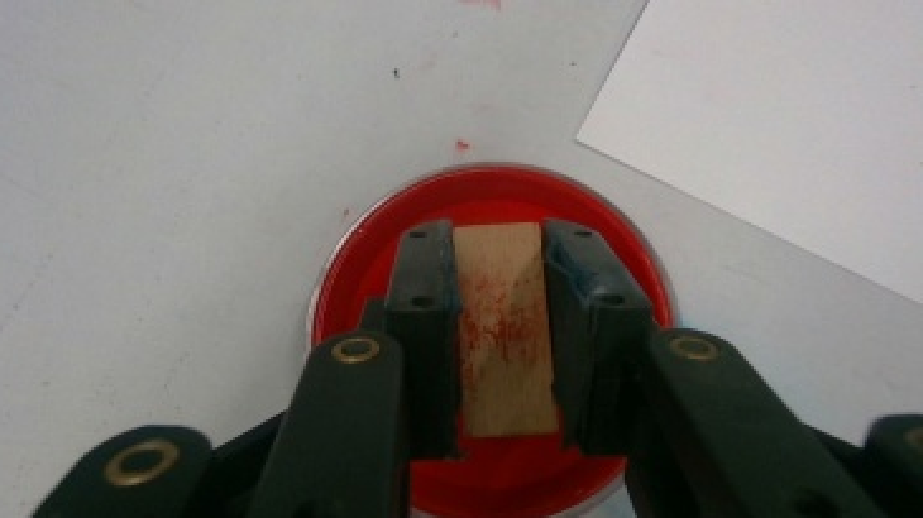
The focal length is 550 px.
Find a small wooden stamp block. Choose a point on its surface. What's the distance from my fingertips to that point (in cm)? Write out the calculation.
Where the fingertips would meet: pixel (492, 279), depth ≈ 10.8 cm
Small wooden stamp block: pixel (507, 327), depth ≈ 10.2 cm
Ahead = object depth − fingertip depth = 10.2 − 10.8 = -0.6 cm
Right of the fingertips ≈ 0.3 cm
Down from the fingertips ≈ 0.9 cm
Straight-line distance = √(ahead² + right² + down²) = √((-0.6)² + 0.3² + 0.9²) = 1.1 cm
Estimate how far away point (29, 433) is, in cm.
13.2
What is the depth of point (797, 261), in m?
0.131
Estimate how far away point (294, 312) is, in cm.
13.5
